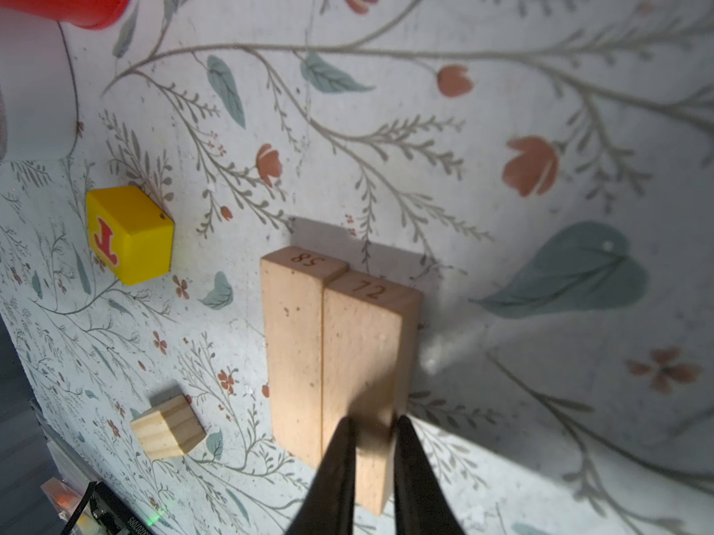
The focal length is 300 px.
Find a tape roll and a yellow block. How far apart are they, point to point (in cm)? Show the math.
Tape roll: at (23, 90), depth ≈ 12.8 cm
Yellow block: at (130, 231), depth ≈ 12.0 cm
Offset in the image plane ≈ 7.8 cm
Depth offset = 12.8 - 12.0 = 0.8 cm
Total distance = √(offset in the image plane² + depth offset²) = √(7.8² + 0.8²) = 7.8 cm
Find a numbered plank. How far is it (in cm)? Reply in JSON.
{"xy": [297, 272], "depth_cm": 8.8}
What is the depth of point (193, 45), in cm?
10.0
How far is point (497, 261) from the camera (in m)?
0.074
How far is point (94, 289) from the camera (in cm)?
20.3
